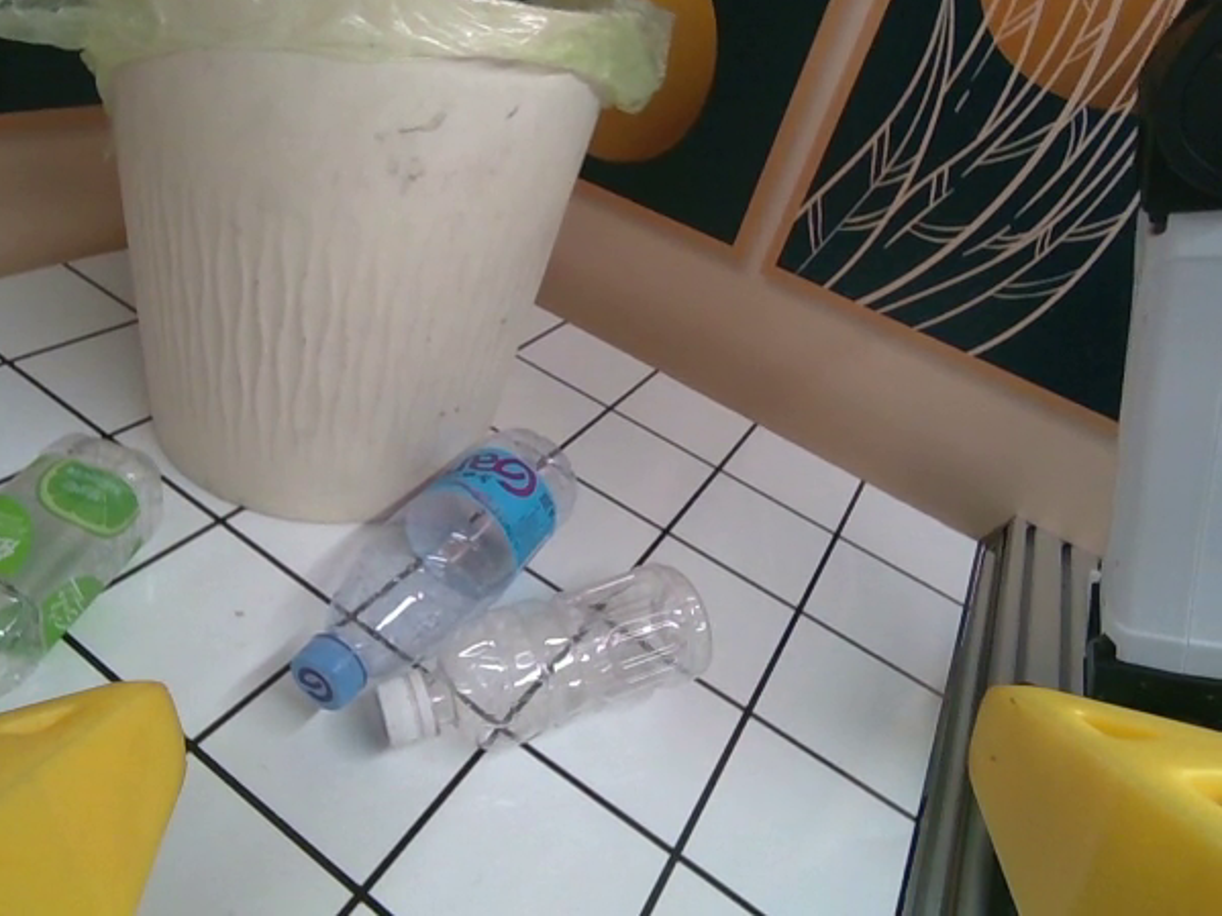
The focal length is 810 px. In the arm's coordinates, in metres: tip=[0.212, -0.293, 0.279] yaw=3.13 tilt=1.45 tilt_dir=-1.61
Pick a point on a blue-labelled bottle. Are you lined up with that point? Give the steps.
Blue-labelled bottle: pixel (431, 568)
Spot straight below the gripper: below the picture
Error right in the picture ≈ -0.017 m
Error up in the picture ≈ 0.252 m
Picture right, in the arm's axes = (cos(yaw), sin(yaw)) = (cos(3.13), sin(3.13)) = (-1.000, 0.012)
Picture up, in the arm's axes = (-sin(yaw), cos(yaw)) = (-0.012, -1.000)
Move = error right × picture right + error up × picture up = -0.017 × (-1.000, 0.012) + 0.252 × (-0.012, -1.000) = (0.014, -0.252) m
Target = tip + move = (0.212, -0.293) + (0.014, -0.252) = (0.226, -0.545) m
Distance to move = √(0.014² + (-0.252)²) = 0.252 m
Lined up (within 0.02 m)? 0.252 ≥ 0.02, so no
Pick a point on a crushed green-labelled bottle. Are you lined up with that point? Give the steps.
Crushed green-labelled bottle: pixel (13, 574)
Spot straight below the gripper: below the picture
Error right in the picture ≈ -0.188 m
Error up in the picture ≈ 0.187 m
Picture right, in the arm's axes = (cos(yaw), sin(yaw)) = (cos(3.13), sin(3.13)) = (-1.000, 0.012)
Picture up, in the arm's axes = (-sin(yaw), cos(yaw)) = (-0.012, -1.000)
Move = error right × picture right + error up × picture up = -0.188 × (-1.000, 0.012) + 0.187 × (-0.012, -1.000) = (0.186, -0.189) m
Target = tip + move = (0.212, -0.293) + (0.186, -0.189) = (0.398, -0.482) m
Distance to move = √(0.186² + (-0.189)²) = 0.265 m
Lined up (within 0.02 m)? 0.265 ≥ 0.02, so no
